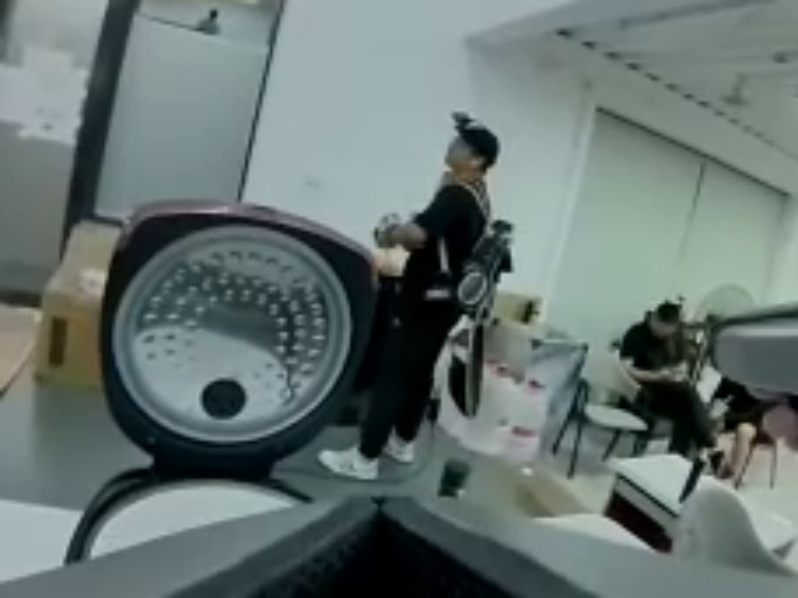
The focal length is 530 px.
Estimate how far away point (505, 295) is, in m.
3.801
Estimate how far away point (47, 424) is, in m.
1.963
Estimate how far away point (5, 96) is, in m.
2.716
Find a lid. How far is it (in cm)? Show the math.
Pixel: (236, 333)
Opposite edges: (103, 324), (363, 356)
Apparent span = √((363 - 103)² + (356 - 324)²) = 262 px
Actual span ≈ 25.7 cm
Depth = focal length × actual span / apparent span = 530 × 25.7 / 262 = 52.0 cm
